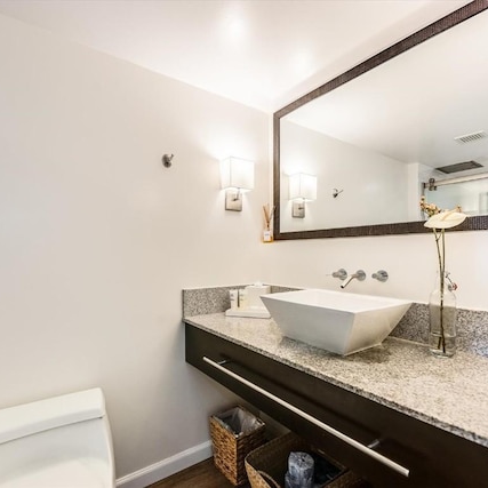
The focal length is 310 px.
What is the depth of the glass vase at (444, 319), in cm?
112.1
